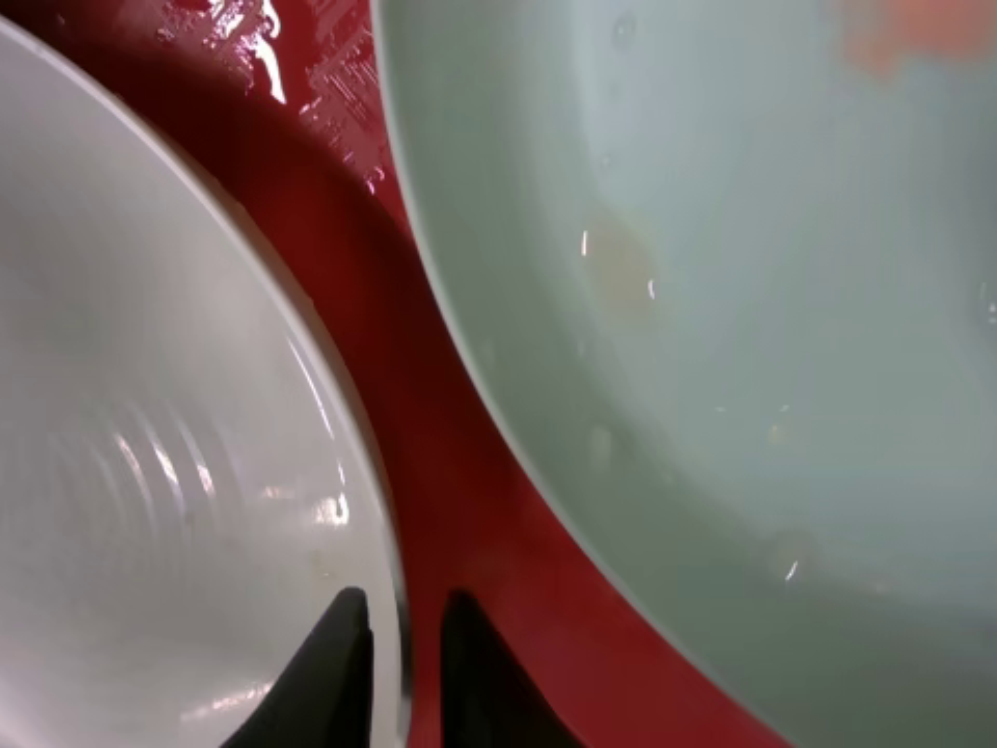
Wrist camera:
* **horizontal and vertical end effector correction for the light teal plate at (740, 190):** 1 inch to the right, then 2 inches up
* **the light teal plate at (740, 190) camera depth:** 3 inches
